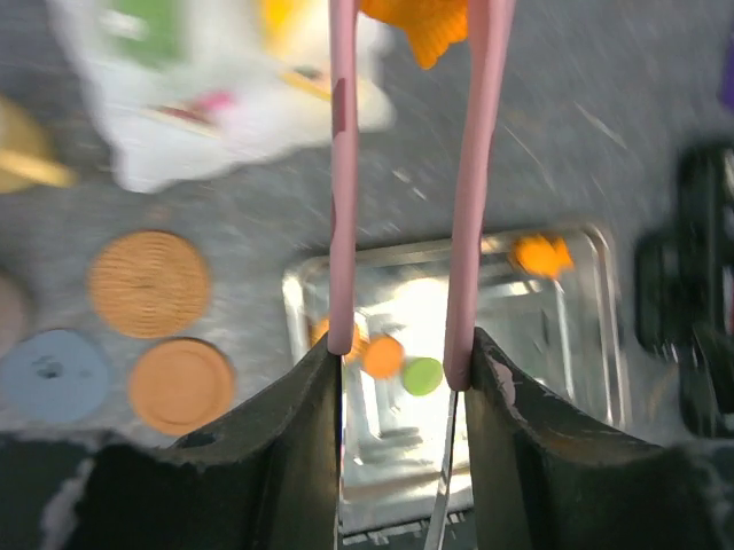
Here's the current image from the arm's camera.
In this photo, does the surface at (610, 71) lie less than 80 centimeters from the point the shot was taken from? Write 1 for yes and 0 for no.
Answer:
1
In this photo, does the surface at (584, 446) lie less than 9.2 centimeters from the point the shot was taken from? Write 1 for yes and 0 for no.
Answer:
1
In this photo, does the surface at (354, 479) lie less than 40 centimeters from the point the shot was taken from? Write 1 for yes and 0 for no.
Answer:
0
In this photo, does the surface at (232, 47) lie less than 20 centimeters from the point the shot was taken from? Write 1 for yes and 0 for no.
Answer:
0
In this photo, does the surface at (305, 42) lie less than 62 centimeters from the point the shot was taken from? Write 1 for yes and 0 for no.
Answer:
1
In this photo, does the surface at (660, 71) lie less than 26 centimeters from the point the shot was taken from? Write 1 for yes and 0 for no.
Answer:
0
